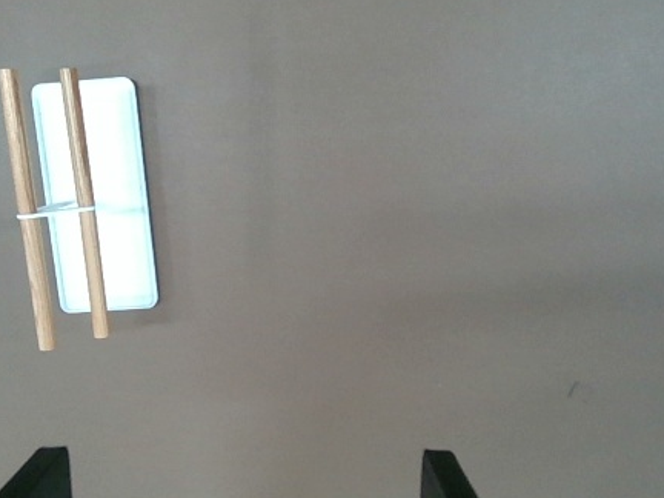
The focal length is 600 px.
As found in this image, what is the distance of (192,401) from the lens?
0.652 m

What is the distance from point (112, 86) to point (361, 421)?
1.462 ft

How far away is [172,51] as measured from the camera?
594 millimetres

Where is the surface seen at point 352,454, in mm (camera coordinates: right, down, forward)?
(23, 232, 671)

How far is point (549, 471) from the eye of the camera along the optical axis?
686mm

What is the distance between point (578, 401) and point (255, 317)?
36.8cm

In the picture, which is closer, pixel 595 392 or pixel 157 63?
pixel 157 63

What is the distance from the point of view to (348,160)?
62.1 cm

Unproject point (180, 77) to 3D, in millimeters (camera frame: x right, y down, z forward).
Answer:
(-155, -175, 599)

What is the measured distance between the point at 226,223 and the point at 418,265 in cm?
20.8

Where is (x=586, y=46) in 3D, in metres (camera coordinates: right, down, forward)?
(0.252, -0.201, 0.617)

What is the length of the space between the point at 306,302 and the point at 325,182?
0.129 meters

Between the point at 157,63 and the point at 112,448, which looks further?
the point at 112,448

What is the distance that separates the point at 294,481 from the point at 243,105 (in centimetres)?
42.1

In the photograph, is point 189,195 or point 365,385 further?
point 365,385

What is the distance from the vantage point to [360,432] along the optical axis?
0.667 meters

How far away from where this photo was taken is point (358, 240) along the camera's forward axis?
634mm

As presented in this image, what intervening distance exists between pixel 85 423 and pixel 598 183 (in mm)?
614

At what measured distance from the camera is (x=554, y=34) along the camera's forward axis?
0.614m

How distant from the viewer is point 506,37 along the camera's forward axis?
61.1 centimetres

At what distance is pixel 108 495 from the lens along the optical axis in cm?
66.3
